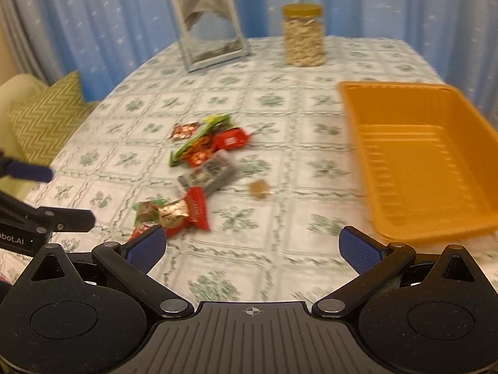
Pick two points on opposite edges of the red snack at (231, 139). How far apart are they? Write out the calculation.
Real size ≈ 4.7 cm
Endpoints: (214, 145), (247, 134)
Size in pixels = sqrt((247 - 214)^2 + (145 - 134)^2) = 35 px
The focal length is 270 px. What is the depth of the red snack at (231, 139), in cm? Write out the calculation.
Depth = focal length * real size / size in pixels = 270 * 4.7 / 35 = 36.3 cm
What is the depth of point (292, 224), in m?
0.273
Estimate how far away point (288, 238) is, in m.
0.261
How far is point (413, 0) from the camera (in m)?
0.658
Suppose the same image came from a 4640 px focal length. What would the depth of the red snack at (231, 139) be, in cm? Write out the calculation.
Depth = focal length * real size / size in pixels = 4640 * 4.7 / 35 = 623.1 cm
